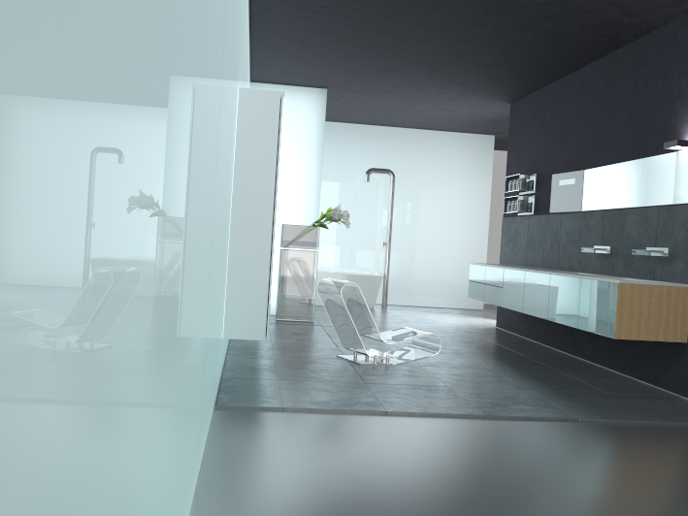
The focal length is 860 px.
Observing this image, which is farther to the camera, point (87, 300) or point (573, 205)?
point (573, 205)

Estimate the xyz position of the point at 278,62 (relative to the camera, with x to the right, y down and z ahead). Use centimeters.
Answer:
(-93, -280, 1235)

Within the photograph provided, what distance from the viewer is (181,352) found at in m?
2.83

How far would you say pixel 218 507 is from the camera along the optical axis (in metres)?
4.12

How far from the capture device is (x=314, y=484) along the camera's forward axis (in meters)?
4.60

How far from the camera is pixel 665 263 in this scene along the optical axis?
8631mm

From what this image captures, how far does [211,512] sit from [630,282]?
17.3 feet

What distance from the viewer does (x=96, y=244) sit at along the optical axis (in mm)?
1154

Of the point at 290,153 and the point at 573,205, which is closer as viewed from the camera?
the point at 573,205

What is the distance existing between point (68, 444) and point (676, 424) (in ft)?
21.8

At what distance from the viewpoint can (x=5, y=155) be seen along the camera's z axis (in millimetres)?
714

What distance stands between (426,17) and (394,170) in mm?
8813

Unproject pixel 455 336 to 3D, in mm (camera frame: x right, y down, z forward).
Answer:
(1644, 1149, 12623)

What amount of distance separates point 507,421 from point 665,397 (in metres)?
2.37

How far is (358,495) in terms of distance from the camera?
444 centimetres

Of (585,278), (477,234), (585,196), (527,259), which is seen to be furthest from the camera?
(477,234)

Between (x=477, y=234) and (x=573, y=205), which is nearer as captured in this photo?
(x=573, y=205)

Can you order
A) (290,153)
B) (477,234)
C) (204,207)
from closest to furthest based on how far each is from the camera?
(204,207), (290,153), (477,234)

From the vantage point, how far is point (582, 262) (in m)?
10.8

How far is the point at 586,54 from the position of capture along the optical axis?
415 inches

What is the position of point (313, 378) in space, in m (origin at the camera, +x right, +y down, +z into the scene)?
(-0.28, 1.11, 7.96)

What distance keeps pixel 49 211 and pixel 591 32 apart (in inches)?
372

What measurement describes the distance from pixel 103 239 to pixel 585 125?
10.6m
